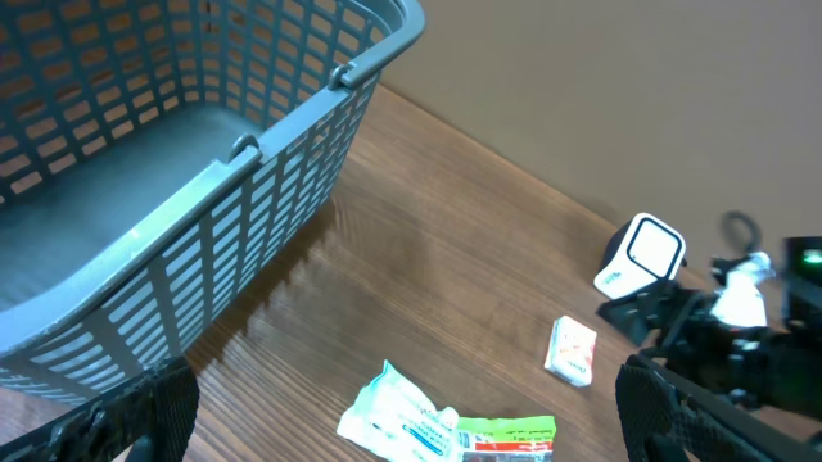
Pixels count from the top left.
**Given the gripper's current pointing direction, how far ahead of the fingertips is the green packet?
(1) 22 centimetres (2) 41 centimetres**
1

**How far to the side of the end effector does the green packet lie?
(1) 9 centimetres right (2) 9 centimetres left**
1

